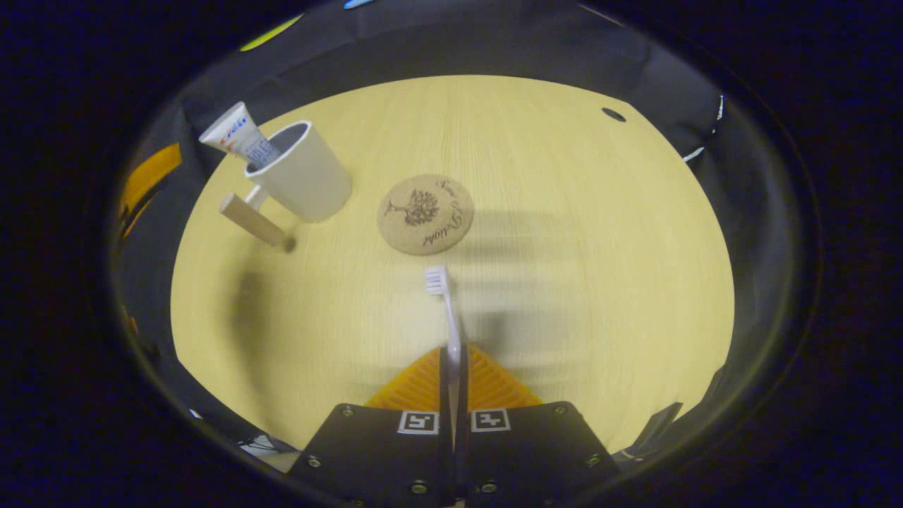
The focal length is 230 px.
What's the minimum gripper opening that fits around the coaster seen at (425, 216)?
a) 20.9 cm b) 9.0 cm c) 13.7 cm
b)
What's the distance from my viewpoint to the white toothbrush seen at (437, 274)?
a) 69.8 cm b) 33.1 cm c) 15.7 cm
c)
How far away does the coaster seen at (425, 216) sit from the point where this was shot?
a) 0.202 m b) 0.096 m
a)
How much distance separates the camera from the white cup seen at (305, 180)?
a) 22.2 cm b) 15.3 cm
b)
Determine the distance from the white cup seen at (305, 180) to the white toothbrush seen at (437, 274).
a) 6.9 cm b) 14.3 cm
b)
